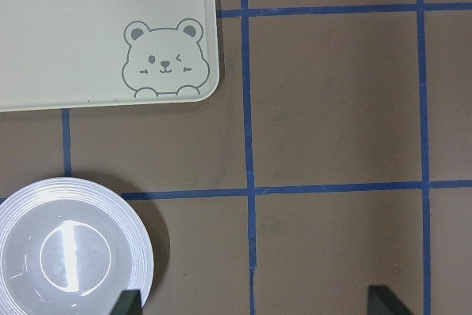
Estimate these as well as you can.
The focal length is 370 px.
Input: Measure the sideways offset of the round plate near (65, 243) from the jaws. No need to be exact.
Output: Left 22 centimetres
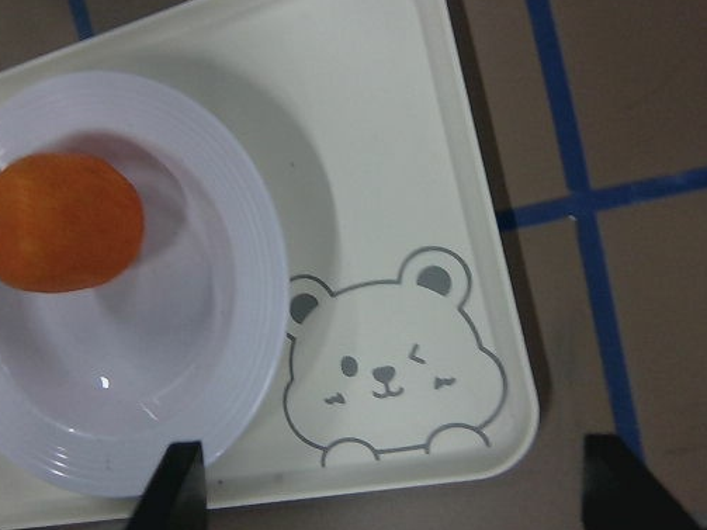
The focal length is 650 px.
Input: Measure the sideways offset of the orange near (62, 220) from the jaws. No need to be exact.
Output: Left 15 centimetres
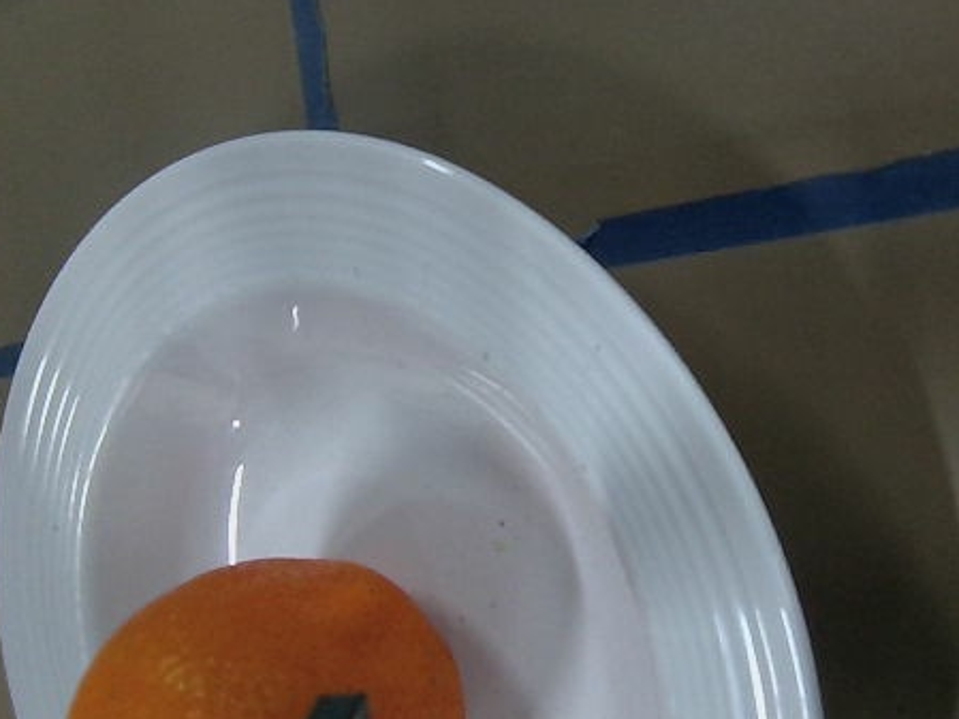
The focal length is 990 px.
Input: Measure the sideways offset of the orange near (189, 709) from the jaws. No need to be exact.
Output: Left 8 centimetres
